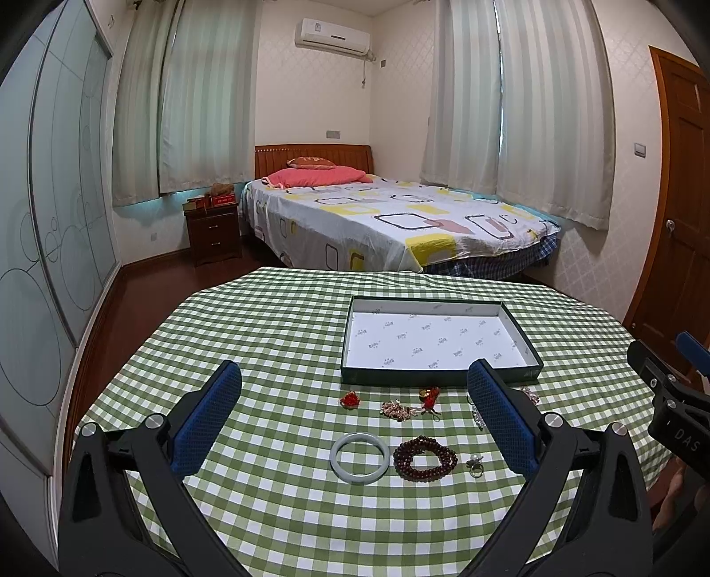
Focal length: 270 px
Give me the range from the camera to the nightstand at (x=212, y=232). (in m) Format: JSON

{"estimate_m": 2.02}

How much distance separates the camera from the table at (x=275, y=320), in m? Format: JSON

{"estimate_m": 0.54}

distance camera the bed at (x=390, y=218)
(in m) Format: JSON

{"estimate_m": 1.04}

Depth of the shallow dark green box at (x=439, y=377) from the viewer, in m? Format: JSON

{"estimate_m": 0.37}

